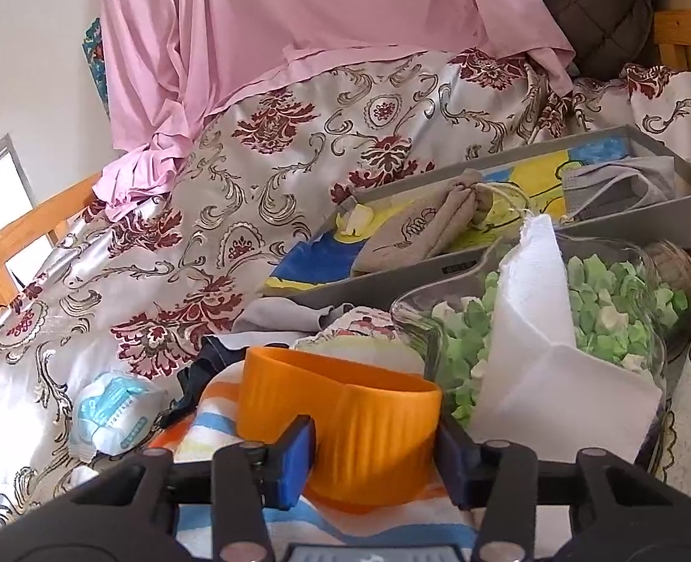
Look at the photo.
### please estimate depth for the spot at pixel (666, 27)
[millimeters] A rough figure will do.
458 mm

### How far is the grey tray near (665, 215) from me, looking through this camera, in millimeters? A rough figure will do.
212 mm

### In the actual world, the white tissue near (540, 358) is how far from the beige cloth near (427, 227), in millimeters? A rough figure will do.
218 mm

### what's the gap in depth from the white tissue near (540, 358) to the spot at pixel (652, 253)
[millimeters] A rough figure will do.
72 mm

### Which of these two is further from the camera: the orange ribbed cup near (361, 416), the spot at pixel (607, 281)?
the spot at pixel (607, 281)

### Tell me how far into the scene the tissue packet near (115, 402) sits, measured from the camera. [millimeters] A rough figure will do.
274 mm

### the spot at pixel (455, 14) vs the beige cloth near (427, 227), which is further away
the spot at pixel (455, 14)

